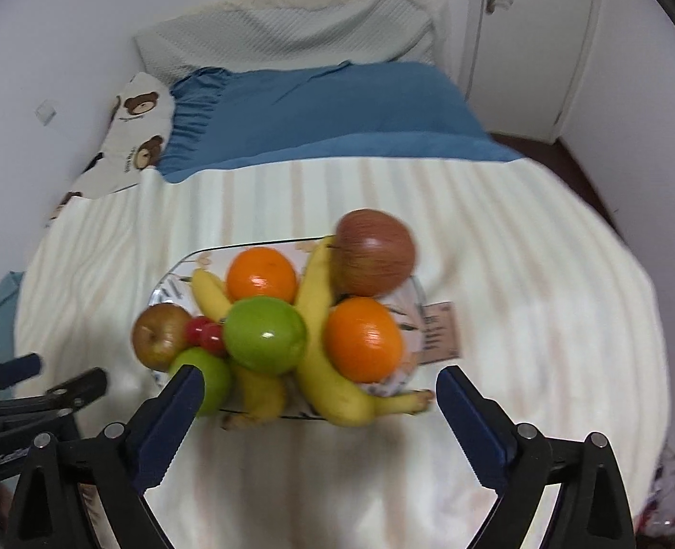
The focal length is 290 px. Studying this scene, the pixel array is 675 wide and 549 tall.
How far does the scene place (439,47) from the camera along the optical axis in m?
1.072

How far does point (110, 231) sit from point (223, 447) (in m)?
0.312

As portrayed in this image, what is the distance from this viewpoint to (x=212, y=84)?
41.83 inches

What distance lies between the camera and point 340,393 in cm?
18.2

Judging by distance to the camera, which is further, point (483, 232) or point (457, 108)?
point (457, 108)

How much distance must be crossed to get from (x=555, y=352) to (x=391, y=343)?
13.9 centimetres

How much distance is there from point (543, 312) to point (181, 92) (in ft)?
5.123

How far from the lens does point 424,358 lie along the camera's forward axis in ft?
0.669

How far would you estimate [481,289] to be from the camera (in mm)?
220

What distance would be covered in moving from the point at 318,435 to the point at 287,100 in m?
1.128

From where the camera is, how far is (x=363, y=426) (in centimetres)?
19.1

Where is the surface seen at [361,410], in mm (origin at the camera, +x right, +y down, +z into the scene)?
(16, 88, 176)

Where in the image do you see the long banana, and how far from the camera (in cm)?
(316,343), 20.3 cm

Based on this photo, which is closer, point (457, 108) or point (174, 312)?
point (174, 312)

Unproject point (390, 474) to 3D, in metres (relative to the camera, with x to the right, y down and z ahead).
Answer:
(0.039, 0.139, 0.168)

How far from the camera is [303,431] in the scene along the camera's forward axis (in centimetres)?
19.6

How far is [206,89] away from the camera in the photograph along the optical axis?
106.0 cm

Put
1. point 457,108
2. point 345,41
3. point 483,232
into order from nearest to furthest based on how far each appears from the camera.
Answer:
point 483,232 → point 457,108 → point 345,41
